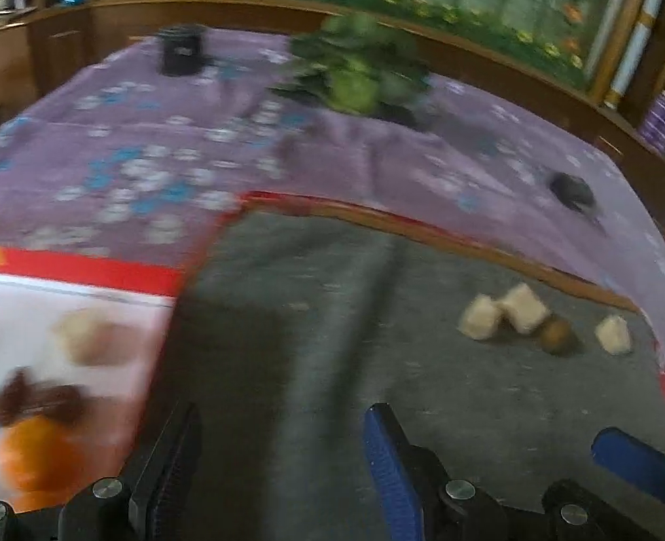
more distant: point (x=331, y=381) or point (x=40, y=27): Point (x=40, y=27).
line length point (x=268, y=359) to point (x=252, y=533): 86 millimeters.
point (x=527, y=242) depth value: 316 millimeters.
